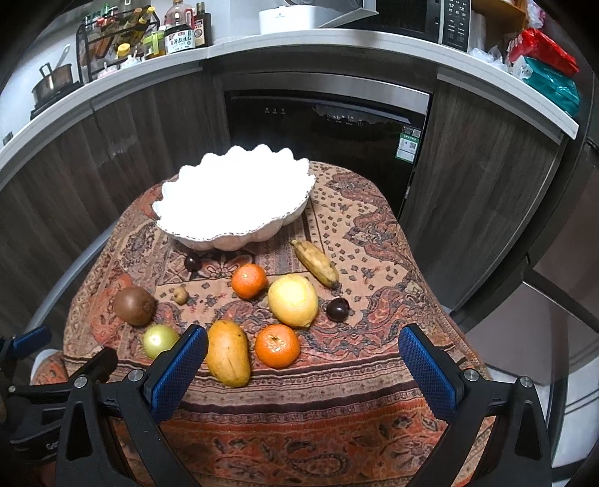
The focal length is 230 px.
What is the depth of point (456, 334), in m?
0.259
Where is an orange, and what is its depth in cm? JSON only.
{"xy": [277, 342], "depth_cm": 22.1}
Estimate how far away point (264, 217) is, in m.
0.396
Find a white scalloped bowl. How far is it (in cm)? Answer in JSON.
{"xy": [221, 217], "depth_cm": 39.9}
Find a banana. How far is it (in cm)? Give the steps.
Position in the image: (310, 256)
Edges: (308, 270), (324, 254)
Apparent size = √((324 - 308)² + (270 - 254)²) = 23 px
Real size ≈ 3.0 cm
Depth = focal length · real size / apparent size = 230 · 3.0 / 23 = 30.0 cm
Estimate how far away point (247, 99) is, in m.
0.550
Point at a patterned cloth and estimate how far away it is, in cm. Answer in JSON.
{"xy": [346, 416], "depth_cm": 19.5}
